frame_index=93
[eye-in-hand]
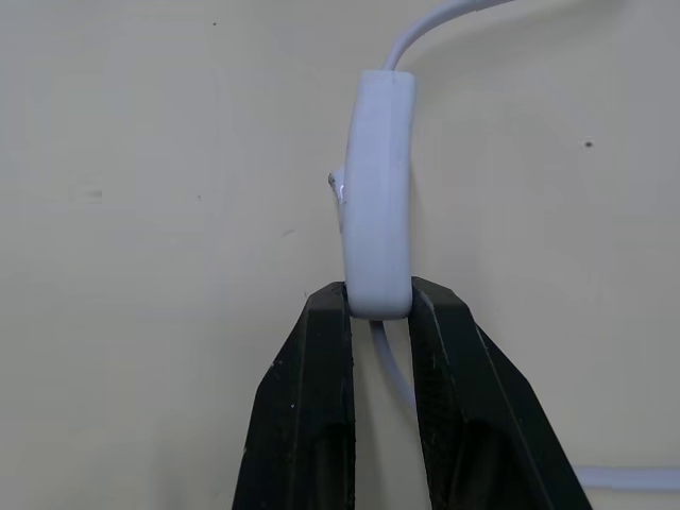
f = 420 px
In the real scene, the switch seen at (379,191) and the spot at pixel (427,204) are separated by 29 mm, point to point.
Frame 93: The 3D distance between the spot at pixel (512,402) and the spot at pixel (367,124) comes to 61 mm.
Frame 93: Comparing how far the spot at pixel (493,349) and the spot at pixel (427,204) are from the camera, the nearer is the spot at pixel (493,349).
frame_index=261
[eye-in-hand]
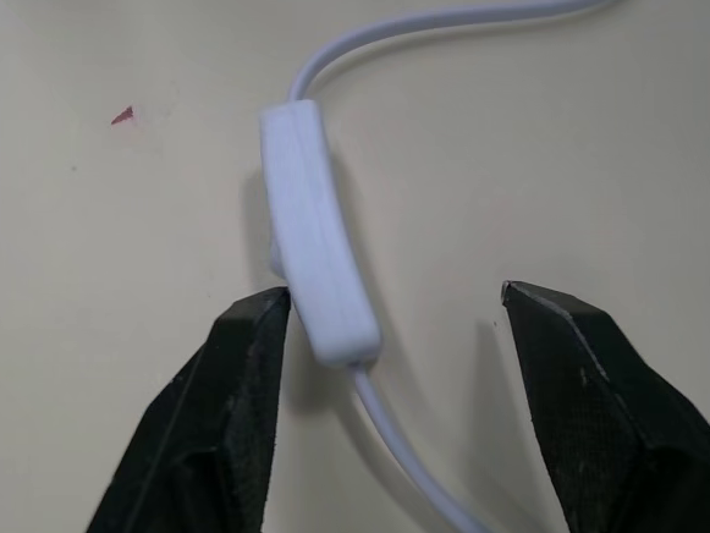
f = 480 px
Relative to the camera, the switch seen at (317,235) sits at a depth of 100 mm.
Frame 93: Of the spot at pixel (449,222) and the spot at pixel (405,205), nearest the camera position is the spot at pixel (405,205).
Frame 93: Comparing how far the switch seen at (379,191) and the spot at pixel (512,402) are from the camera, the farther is the switch seen at (379,191).
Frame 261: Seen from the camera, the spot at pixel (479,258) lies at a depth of 124 mm.
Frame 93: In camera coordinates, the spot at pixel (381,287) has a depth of 85 mm.
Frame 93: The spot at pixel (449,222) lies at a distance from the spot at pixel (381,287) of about 37 mm.
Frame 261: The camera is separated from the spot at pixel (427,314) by 119 mm.
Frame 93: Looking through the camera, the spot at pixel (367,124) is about 91 mm away.
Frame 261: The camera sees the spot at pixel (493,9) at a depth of 149 mm.
